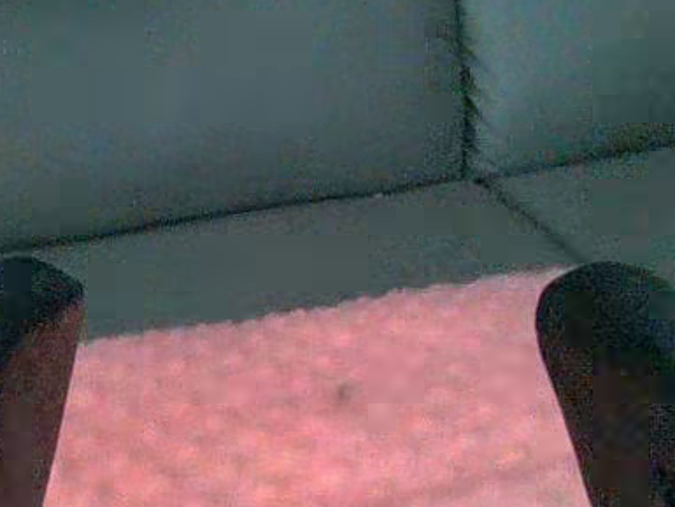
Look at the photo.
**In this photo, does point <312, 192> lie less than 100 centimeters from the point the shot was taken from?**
yes

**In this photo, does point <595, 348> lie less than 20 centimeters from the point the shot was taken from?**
yes

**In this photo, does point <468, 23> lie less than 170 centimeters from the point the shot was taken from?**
yes

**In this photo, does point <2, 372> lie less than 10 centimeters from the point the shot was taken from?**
yes

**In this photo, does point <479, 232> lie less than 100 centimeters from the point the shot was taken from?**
yes

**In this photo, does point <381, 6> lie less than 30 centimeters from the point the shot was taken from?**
no

